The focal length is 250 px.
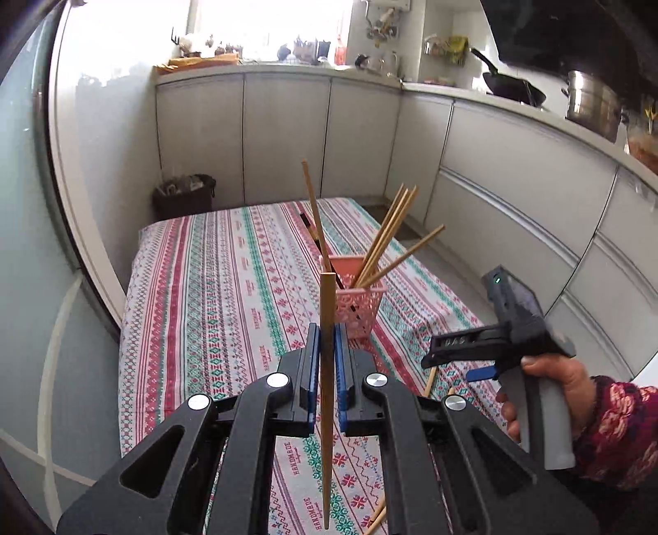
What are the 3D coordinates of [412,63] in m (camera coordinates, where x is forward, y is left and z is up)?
(1.209, -0.554, 1.371)

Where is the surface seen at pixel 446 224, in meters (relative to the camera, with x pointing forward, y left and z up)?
(1.038, -0.521, 0.204)

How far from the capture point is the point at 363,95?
3.385ft

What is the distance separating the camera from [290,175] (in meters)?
1.190

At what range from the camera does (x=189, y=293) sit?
390 millimetres

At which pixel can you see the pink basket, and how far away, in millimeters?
(362, 309), 323 millimeters

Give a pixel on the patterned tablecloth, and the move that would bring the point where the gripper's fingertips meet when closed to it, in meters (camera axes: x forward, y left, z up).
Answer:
(230, 288), offset (0.283, 0.169, 0.002)

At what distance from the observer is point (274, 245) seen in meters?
0.524

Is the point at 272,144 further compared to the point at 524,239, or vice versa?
the point at 272,144

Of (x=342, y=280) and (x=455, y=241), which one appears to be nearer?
(x=342, y=280)

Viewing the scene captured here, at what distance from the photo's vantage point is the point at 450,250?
1.050 metres

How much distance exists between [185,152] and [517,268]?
1.422 meters

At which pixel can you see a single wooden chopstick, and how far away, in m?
(327, 371), 0.117 m

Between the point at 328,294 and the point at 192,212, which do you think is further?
the point at 192,212

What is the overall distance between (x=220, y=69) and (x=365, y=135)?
79.1cm

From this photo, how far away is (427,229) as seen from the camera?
3.837ft

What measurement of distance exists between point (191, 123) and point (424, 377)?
46.99 inches

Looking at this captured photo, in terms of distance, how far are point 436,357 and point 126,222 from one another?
79.4 centimetres

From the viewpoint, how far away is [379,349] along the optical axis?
352mm

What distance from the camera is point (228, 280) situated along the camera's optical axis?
0.430 meters
